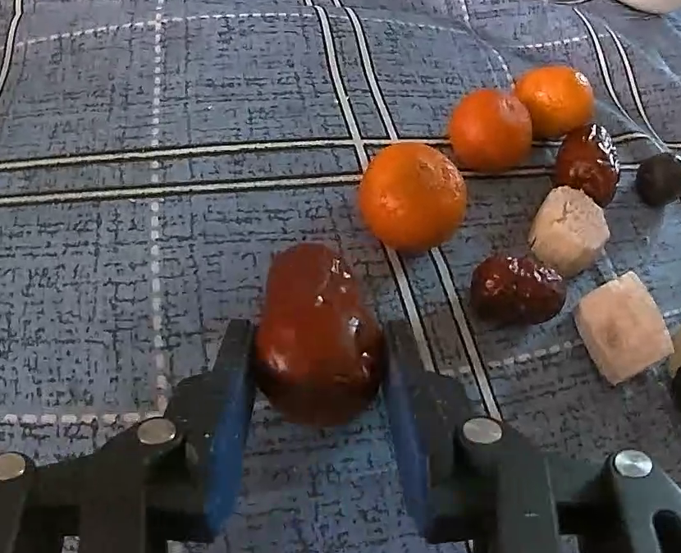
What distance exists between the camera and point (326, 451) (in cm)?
12.3

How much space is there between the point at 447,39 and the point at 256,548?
0.22 metres

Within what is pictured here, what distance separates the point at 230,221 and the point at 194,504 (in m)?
0.10

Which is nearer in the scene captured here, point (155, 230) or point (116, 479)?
point (116, 479)

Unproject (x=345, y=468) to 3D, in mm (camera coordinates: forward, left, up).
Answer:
(122, -2, -49)

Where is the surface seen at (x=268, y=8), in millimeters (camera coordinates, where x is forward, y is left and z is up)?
(204, 32, 120)

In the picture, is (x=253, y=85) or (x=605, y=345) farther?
(x=253, y=85)

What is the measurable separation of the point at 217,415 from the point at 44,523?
38mm

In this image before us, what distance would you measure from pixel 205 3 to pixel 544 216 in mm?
172

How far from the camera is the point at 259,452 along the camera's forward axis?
12.0 cm

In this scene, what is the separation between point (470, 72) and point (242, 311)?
0.498ft

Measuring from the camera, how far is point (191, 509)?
7.0 cm

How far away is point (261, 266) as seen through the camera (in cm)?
14.7

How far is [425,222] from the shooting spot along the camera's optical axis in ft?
0.48

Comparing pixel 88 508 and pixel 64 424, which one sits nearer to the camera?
pixel 88 508

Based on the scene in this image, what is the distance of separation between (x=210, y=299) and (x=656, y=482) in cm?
11.7

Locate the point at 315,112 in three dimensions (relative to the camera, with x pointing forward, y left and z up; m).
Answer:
(0.182, 0.009, 0.061)

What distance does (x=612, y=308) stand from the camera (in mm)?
136

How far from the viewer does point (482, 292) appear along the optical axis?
14.3 centimetres

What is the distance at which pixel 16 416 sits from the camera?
0.11 meters

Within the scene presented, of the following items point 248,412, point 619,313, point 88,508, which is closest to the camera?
point 88,508

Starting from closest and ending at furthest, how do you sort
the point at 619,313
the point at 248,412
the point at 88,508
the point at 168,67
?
the point at 88,508 → the point at 248,412 → the point at 619,313 → the point at 168,67

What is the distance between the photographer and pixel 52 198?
5.63 inches
